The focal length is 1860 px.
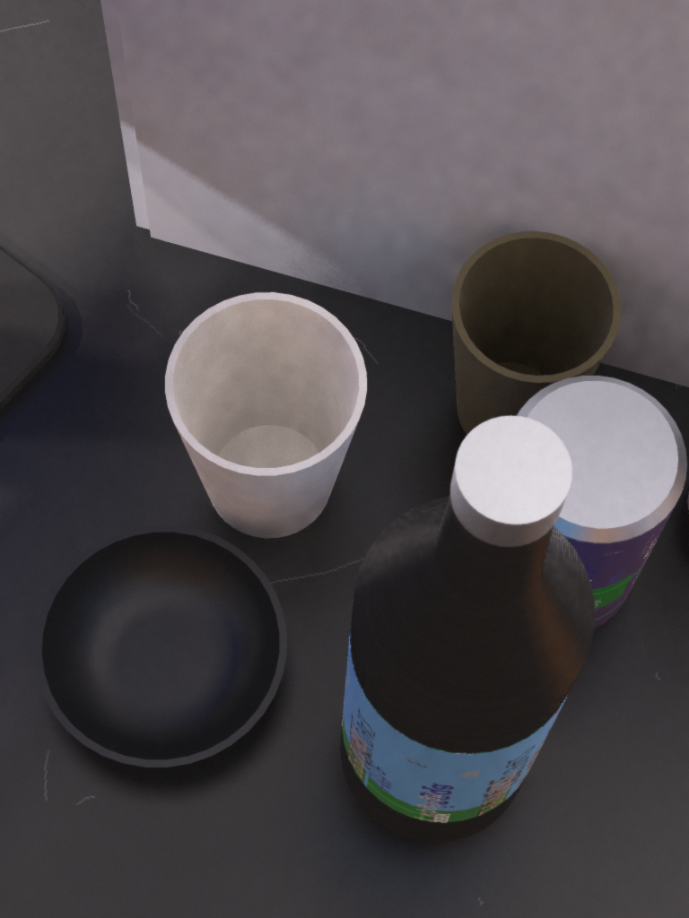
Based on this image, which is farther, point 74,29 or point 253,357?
point 74,29

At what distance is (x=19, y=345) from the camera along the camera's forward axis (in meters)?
0.81

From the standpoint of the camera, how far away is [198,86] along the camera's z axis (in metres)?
0.71

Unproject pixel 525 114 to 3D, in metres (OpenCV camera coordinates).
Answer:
(0.065, -0.124, 0.668)

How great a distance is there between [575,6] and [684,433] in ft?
0.84

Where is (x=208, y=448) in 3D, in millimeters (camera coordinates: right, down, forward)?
(-57, -4, 780)

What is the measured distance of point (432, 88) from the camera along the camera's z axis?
0.67 meters

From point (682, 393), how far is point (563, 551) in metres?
0.27

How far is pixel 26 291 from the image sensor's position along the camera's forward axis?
2.685ft

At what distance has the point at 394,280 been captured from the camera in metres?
0.81

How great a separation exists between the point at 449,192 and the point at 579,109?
0.09 m

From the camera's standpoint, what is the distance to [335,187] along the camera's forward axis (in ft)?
2.47

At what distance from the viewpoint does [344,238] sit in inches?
31.09

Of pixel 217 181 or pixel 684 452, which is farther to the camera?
pixel 217 181

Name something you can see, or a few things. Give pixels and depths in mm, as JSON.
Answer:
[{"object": "cup", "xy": [266, 407], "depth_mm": 790}]

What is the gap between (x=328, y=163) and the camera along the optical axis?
739 millimetres

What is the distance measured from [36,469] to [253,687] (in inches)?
5.43

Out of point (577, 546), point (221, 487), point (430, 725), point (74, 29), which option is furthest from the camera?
point (74, 29)
